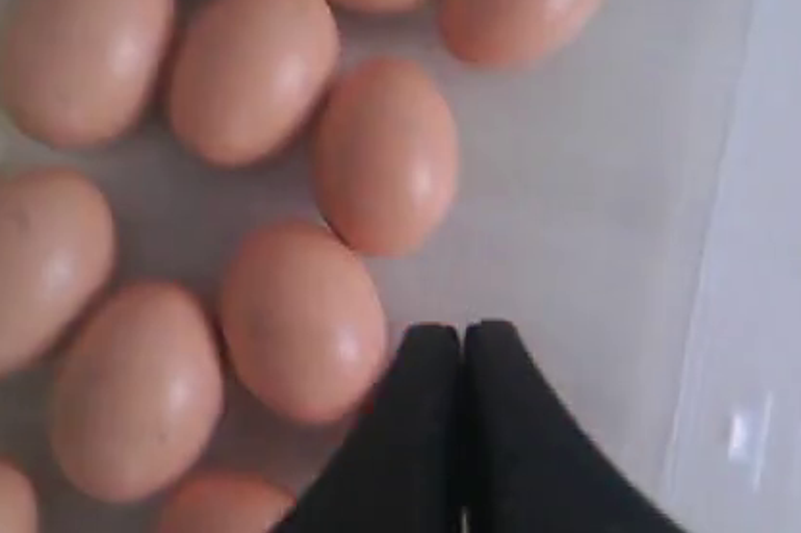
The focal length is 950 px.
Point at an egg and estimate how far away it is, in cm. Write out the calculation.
Pixel: (301, 322)
Opposite edges: (245, 385), (359, 260)
Apparent span = √((359 - 245)² + (385 - 260)²) = 169 px
Actual span ≈ 4.3 cm
Depth = focal length × actual span / apparent span = 950 × 4.3 / 169 = 24.2 cm
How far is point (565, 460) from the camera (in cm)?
8.4
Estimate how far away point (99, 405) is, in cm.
22.6
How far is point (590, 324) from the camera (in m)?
0.301
